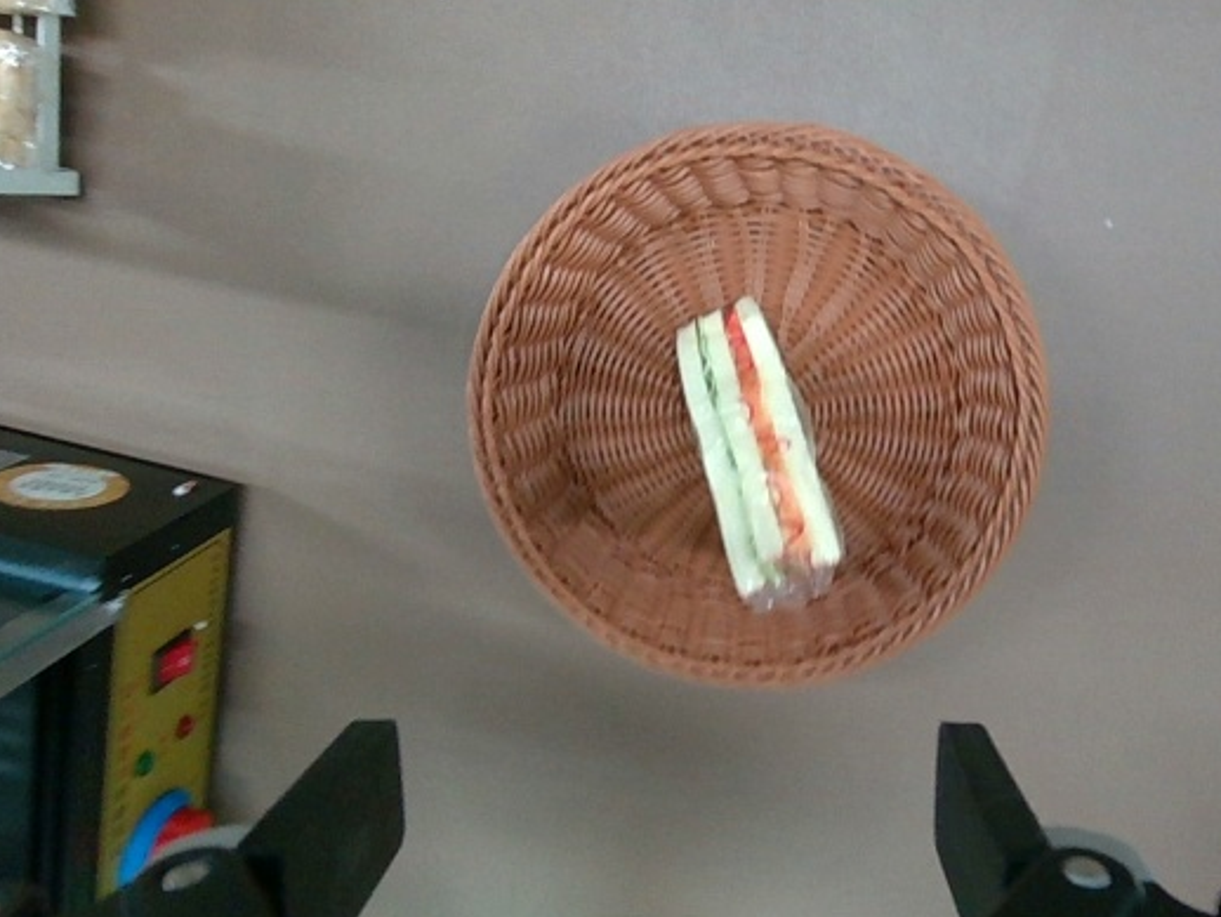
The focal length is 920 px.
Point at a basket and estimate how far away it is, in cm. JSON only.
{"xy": [552, 267], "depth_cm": 46.1}
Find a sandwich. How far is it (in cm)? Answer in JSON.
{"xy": [760, 458], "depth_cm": 43.1}
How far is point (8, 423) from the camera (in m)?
0.538
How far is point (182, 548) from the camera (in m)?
0.491
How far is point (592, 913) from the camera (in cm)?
61.6
